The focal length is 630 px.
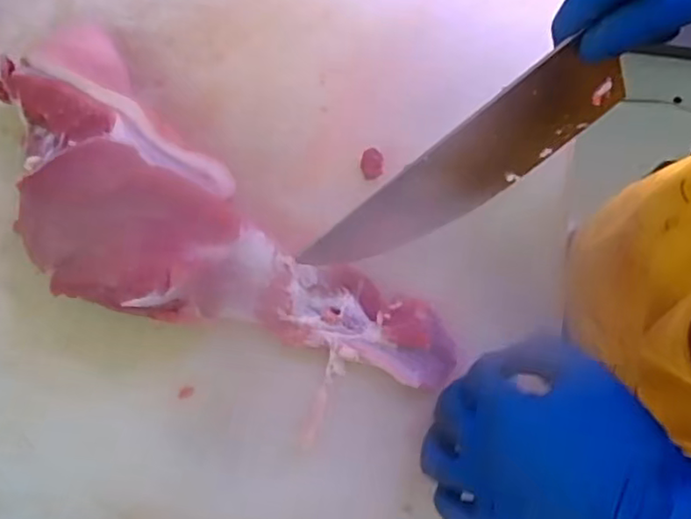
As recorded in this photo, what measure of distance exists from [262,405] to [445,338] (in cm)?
11.4

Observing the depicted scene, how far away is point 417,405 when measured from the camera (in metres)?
0.374

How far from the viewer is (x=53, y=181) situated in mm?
339

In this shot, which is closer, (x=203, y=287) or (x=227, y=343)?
(x=203, y=287)

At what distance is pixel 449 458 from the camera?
1.115ft

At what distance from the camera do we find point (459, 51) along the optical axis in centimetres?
42.3

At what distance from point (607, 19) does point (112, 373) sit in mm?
323

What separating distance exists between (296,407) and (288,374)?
0.064 feet

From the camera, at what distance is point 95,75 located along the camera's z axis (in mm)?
366

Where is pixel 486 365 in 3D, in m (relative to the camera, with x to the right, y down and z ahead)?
(0.075, 0.057, 0.345)

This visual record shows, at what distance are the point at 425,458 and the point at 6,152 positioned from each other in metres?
0.320

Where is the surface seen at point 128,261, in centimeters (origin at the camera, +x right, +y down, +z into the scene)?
(-11.5, 0.1, 33.0)

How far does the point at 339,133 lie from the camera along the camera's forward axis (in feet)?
1.323

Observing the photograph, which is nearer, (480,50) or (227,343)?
(227,343)

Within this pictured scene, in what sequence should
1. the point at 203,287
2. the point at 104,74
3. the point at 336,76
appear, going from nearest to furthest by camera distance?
the point at 203,287 → the point at 104,74 → the point at 336,76

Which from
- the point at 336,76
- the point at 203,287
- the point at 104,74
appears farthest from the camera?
the point at 336,76

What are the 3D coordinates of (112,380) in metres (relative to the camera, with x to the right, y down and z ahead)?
(-0.136, 0.071, 0.365)

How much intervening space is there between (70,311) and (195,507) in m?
0.136

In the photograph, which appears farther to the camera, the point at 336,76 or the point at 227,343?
the point at 336,76

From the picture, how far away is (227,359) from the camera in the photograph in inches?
14.73

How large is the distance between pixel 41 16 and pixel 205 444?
0.300 m

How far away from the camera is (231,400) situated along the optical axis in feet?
1.212

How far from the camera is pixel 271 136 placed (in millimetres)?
398
